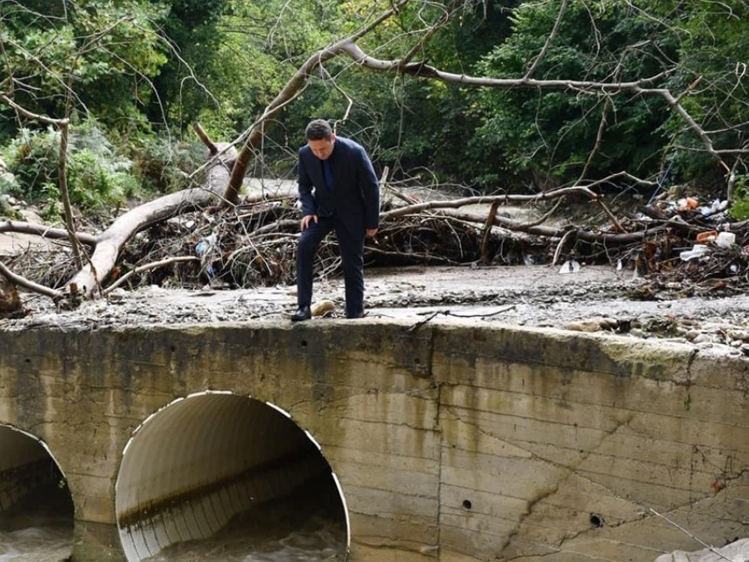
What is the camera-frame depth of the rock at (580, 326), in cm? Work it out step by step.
Opposite edges: (563, 326), (601, 326)
Actual size across the line of sight ≈ 26.2 cm
Size in pixels = 601 - 563 = 38 px
Focal length ≈ 1050 px
Depth = focal length · actual size / size in pixels = 1050 · 26.2 / 38 = 723.9 cm
